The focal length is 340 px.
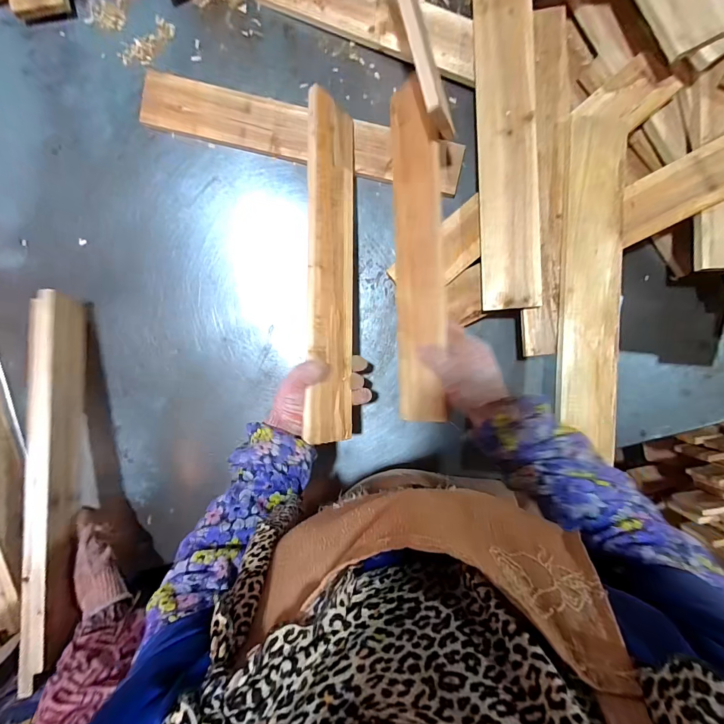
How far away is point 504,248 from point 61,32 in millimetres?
732

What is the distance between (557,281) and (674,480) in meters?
0.926

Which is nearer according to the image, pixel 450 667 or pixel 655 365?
pixel 450 667

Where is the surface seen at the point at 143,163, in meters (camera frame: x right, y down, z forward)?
(-0.345, -0.312, 0.542)

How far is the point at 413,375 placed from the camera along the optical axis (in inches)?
18.95

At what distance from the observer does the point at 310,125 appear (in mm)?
465

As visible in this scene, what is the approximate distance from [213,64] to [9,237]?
0.420 meters

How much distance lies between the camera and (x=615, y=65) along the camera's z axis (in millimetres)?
511

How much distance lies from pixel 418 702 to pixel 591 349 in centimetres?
47.3

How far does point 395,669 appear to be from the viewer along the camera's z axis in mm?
175

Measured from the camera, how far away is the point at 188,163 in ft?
1.780

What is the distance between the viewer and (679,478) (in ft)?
3.243

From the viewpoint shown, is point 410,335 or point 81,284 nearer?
point 410,335

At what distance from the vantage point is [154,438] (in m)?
0.580

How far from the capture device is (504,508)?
0.285 meters

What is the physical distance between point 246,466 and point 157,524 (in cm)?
30.5

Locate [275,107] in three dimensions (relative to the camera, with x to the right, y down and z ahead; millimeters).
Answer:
(-133, -390, 528)

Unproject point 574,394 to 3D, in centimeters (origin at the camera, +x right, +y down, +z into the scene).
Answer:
(29.9, 4.5, 48.3)

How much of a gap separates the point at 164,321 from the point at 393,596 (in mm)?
538

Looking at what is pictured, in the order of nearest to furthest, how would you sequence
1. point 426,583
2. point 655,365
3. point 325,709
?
point 325,709, point 426,583, point 655,365

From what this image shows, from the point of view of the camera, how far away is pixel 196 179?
21.55 inches

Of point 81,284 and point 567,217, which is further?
point 81,284

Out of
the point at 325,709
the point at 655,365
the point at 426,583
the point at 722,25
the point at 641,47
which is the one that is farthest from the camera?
the point at 655,365
